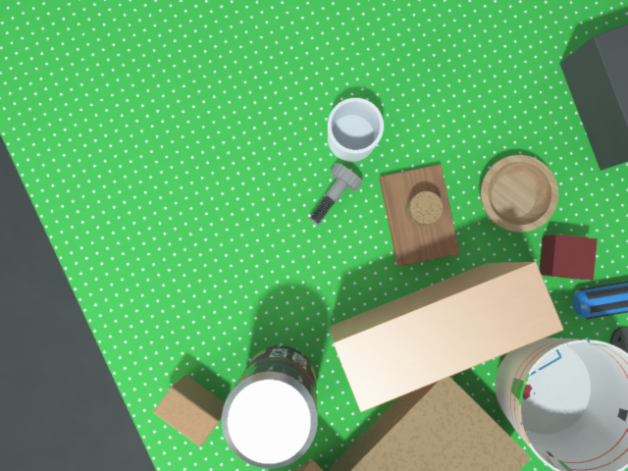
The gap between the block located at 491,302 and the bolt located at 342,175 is 2.8 inches.
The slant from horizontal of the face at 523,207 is 1 degree.
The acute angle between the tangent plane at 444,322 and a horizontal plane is 0 degrees.
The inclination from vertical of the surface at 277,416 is 90 degrees.
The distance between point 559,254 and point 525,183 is 2.4 inches.
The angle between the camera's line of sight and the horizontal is 87 degrees.
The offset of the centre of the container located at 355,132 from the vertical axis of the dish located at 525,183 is 5.1 inches.
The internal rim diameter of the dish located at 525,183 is 1.8 inches.
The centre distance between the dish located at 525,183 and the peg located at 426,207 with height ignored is 2.8 inches.
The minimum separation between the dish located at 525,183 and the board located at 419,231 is 0.9 inches.
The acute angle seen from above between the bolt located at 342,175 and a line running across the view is 54 degrees.
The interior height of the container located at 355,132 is 1.6 inches.
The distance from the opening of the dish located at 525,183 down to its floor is 0.6 inches.
